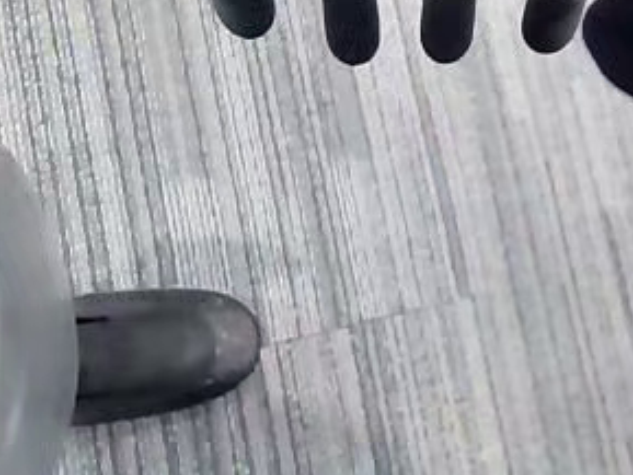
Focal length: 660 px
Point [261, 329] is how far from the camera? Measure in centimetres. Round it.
42 cm

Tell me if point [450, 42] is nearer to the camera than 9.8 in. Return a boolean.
true

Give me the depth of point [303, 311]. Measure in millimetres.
431 mm

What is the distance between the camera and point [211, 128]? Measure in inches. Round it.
17 in

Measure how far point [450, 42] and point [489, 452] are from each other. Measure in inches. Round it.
14 in

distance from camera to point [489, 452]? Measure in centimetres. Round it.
45 cm

